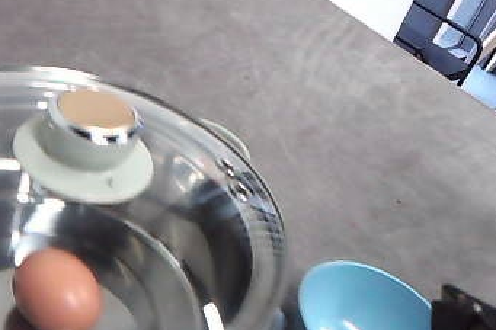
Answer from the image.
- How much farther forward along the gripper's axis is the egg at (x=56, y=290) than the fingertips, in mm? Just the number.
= 205
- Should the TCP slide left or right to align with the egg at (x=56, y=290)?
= left
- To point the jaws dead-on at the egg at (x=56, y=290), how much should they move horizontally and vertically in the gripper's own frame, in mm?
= 87 left, 114 down
